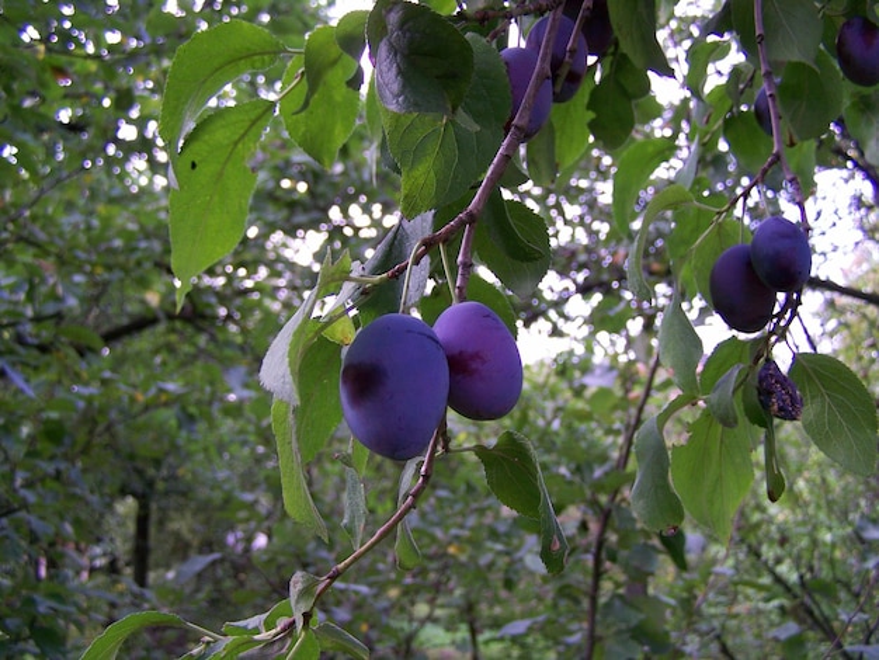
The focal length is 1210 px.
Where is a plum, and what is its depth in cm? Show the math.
Pixel: (395, 385)
Edges: (392, 458), (396, 313)
Apparent size = √((396 - 392)² + (458 - 313)²) = 145 px
Physical size ≈ 3.8 cm
Depth = focal length · physical size / apparent size = 1210 · 3.8 / 145 = 31.7 cm
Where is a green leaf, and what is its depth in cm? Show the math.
Pixel: (214, 188)
Edges: (177, 305), (243, 104)
Apparent size = √((243 - 177)² + (305 - 104)²) = 212 px
Physical size ≈ 7.2 cm
Depth = focal length · physical size / apparent size = 1210 · 7.2 / 212 = 41.1 cm
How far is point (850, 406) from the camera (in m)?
0.42
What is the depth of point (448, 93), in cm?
32.0
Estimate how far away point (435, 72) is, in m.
0.32
